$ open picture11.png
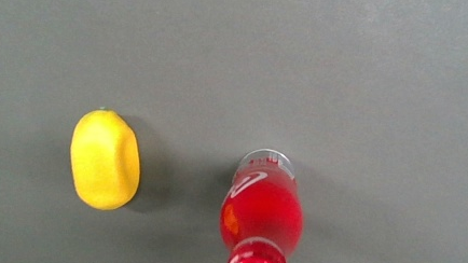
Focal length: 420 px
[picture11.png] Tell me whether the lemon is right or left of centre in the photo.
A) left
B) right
A
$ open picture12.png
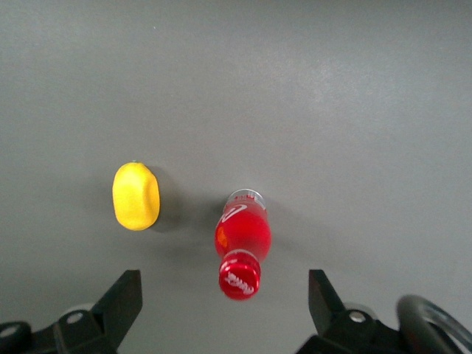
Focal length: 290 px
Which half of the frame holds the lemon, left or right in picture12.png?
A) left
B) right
A
